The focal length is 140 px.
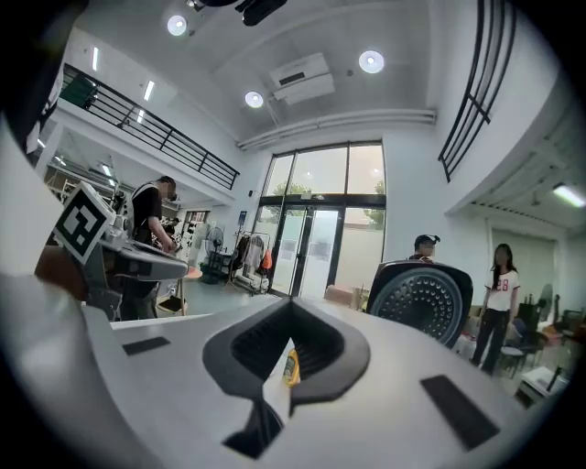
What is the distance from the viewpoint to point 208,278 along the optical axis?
10.621 feet

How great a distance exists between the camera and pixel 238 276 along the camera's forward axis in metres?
3.686

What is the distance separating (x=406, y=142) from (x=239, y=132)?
5.287m

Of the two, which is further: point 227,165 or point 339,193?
point 227,165

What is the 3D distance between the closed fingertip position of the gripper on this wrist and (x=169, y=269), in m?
0.166

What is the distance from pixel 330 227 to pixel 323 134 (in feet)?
8.750

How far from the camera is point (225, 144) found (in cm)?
413.5

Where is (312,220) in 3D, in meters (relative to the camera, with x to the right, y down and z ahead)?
(0.474, -0.290, 3.390)

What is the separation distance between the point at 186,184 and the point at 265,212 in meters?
2.428

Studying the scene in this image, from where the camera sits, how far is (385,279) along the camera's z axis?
10.64 inches

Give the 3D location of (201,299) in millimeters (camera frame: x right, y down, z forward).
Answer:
(-1741, 1277, 2203)

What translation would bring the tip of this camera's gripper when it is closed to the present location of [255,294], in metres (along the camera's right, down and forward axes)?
(-0.915, 1.482, 3.063)

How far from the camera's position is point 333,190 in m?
3.287

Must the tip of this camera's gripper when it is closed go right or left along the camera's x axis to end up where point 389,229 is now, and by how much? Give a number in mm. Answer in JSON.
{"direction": "right", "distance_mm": 1851}

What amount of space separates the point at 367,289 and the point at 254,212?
3641 mm

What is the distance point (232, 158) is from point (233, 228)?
2598mm

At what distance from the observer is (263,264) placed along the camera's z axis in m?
3.157

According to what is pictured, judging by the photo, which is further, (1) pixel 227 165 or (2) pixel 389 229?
(1) pixel 227 165

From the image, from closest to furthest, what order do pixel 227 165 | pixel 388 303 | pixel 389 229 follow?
pixel 388 303
pixel 389 229
pixel 227 165

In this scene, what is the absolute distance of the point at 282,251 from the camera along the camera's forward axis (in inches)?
141.02

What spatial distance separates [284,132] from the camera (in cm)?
376.7

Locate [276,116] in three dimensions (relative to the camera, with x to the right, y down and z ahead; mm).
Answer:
(-554, -3662, 3639)

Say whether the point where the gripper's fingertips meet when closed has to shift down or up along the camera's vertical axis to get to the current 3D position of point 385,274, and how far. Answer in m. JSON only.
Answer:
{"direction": "down", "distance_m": 0.042}

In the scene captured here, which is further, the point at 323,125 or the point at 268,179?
the point at 268,179

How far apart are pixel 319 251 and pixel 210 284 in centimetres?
285.9

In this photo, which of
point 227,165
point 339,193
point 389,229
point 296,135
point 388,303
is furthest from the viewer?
point 227,165

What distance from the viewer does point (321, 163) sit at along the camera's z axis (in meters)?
3.646
